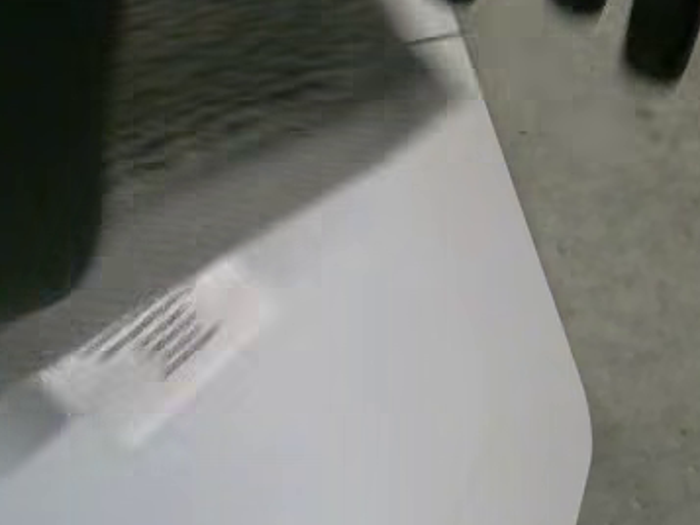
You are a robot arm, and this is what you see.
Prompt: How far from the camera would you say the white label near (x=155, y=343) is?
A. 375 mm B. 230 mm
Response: B

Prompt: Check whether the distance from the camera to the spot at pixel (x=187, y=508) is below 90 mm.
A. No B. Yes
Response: A

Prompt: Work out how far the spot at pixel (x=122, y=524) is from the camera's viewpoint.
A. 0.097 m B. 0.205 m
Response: B

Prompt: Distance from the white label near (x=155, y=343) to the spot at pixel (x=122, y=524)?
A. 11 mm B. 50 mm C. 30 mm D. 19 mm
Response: B

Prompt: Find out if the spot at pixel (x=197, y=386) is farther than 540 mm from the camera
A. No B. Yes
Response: A

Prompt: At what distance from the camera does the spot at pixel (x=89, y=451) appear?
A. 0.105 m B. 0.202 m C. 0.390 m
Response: B

